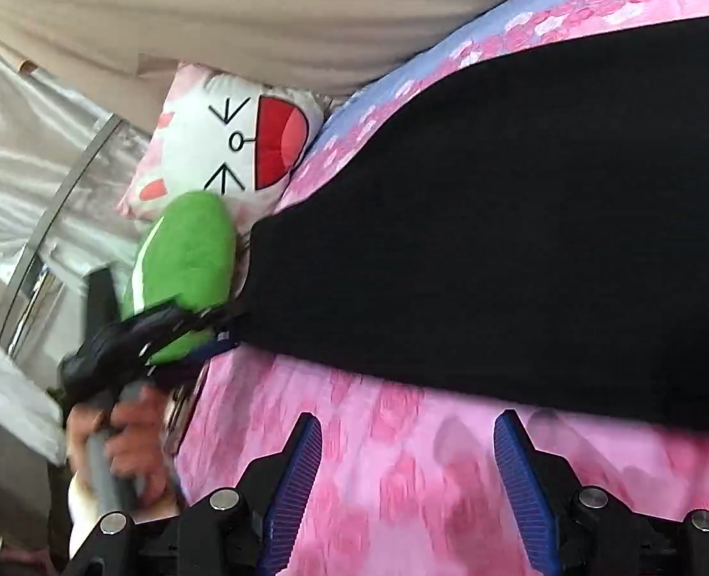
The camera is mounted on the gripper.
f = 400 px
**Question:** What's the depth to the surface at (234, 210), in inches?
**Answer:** 30.0 inches

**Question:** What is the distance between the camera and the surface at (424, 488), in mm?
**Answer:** 149 millimeters

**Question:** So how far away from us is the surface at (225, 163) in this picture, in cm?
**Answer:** 73.7 centimeters

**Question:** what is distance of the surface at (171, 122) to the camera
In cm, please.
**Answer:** 73.6 centimeters

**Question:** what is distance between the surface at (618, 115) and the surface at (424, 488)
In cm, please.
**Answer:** 20.4 centimeters

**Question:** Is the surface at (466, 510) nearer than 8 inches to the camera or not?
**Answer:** yes

